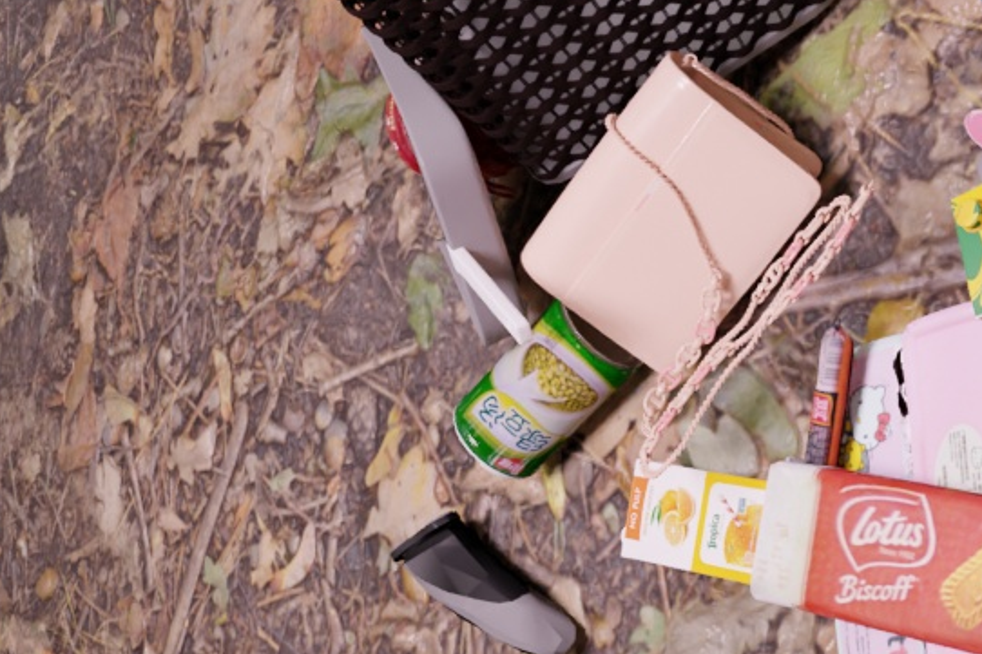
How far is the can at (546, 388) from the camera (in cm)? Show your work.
Endpoints: (598, 332), (477, 460)
True size ≈ 11.1 cm
Apparent size = √((598 − 477)² + (460 − 332)²) = 176 px
Focal length ≈ 1660 px
Distance = focal length × true size / apparent size = 1660 × 11.1 / 176 = 104.7 cm
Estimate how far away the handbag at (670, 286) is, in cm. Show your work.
Endpoints: (869, 186), (640, 469)
True size ≈ 19.7 cm
Apparent size = √((869 − 640)² + (469 − 186)²) = 364 px
Distance = focal length × true size / apparent size = 1660 × 19.7 / 364 = 89.8 cm
